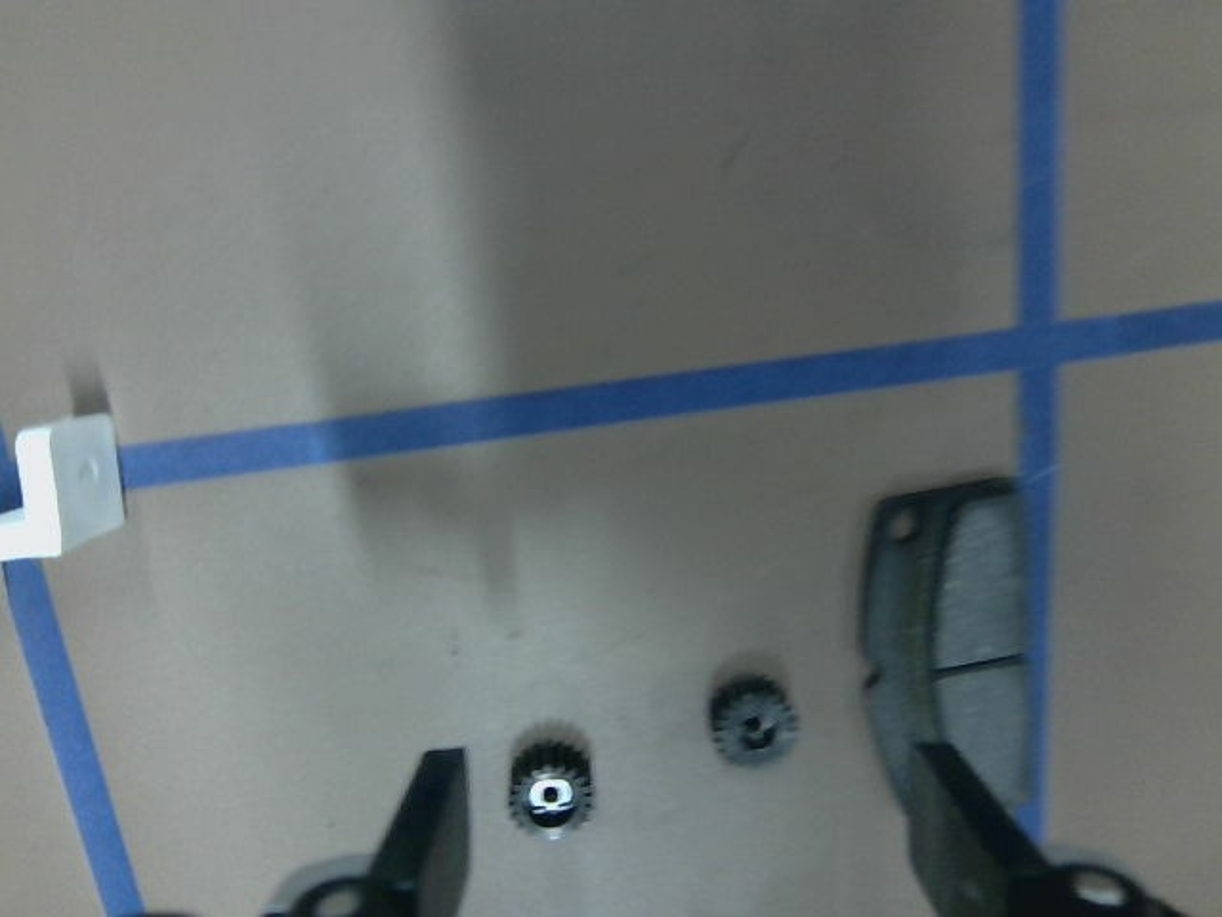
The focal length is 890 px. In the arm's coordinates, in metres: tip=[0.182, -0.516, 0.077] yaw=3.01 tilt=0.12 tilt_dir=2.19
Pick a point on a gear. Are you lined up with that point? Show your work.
Gear: at (753, 721)
Where the gripper would land: (645, 639)
Gap right in the image ≈ 0.027 m
Gap up in the image ≈ -0.023 m
Image right, in the arm's axes = (cos(yaw), sin(yaw)) = (cos(3.01), sin(3.01)) = (-0.991, 0.131)
Image up, in the arm's axes = (-sin(yaw), cos(yaw)) = (-0.131, -0.991)
Move = gap right × image right + gap up × image up = 0.027 × (-0.991, 0.131) + (-0.023) × (-0.131, -0.991) = (-0.024, 0.026) m
Goal = tip + move = (0.182, -0.516) + (-0.024, 0.026) = (0.158, -0.490) m
Length of the move = √((-0.024)² + 0.026²) = 0.035 m
Lined up (within 0.02 m)? 0.035 ≥ 0.02, so no
